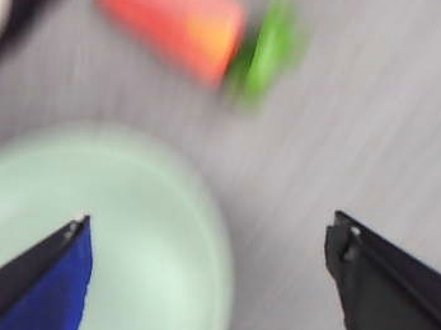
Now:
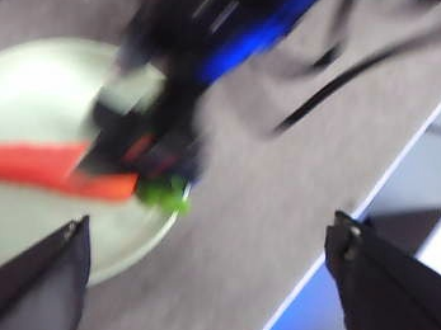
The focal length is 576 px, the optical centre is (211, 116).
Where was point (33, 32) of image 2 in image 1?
[21, 127]
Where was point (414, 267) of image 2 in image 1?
on the gripper
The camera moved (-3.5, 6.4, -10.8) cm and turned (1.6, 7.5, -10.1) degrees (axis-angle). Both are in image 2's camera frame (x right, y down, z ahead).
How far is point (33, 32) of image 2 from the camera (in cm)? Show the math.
Same point in image 1: (21, 127)
Lens distortion: small
Without the rotation = (21, 127) rotated by (-1.6, -7.5, 10.1) degrees = (-67, 102)
Shift in x = -67 − 33 = -100 px
Pixels from centre = -67 − 211 = -278 px
Depth = (focal length × move right − pixels from centre × move ahead) / shift = (576 × (-3.5) − (-278) × (-10.8)) / (-100) = (-2016 − 3002.4) / (-100) = -5018.4 / (-100) = 50.2 cm
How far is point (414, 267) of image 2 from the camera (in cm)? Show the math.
Same point in image 1: it moves with the camera, so can't triangulate
Estimated depth ≈ 10.2 cm
